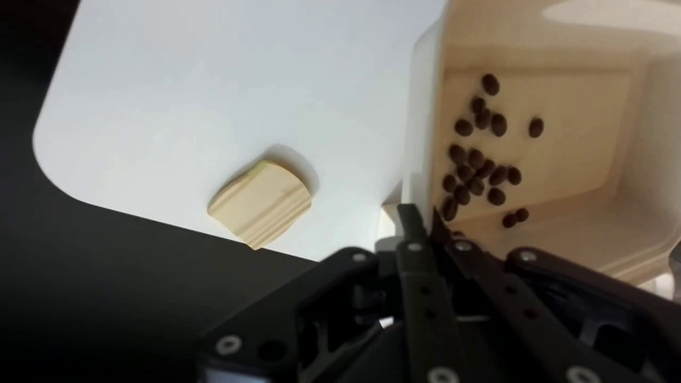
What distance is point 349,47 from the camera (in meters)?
0.276

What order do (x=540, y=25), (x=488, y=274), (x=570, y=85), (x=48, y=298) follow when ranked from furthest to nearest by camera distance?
(x=48, y=298)
(x=570, y=85)
(x=540, y=25)
(x=488, y=274)

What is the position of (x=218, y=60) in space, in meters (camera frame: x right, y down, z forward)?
(-0.081, -0.086, 0.253)

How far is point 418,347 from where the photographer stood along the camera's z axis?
0.247 feet

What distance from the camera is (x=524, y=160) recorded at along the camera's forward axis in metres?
0.226

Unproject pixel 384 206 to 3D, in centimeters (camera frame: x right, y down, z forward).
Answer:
(3.9, 1.2, 36.8)

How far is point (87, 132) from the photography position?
0.250 meters

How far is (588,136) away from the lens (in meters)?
0.242

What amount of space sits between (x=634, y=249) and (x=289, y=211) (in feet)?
0.782

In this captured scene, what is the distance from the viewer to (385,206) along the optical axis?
368mm

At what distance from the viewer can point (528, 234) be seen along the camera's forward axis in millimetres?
235

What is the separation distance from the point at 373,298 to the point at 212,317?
0.310 meters

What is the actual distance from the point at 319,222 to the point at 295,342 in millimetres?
260

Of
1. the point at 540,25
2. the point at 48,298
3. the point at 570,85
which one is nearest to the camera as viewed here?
the point at 540,25

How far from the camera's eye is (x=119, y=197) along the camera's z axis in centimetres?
27.9

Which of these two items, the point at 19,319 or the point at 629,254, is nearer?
the point at 629,254

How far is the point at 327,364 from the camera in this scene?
107mm

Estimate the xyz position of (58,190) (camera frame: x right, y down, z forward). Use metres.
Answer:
(-0.194, -0.002, 0.265)

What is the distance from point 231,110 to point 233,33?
0.051 meters

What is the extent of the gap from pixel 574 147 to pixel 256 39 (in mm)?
212

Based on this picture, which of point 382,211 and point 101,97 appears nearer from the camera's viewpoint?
point 101,97

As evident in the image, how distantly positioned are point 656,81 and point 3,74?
38.8 centimetres
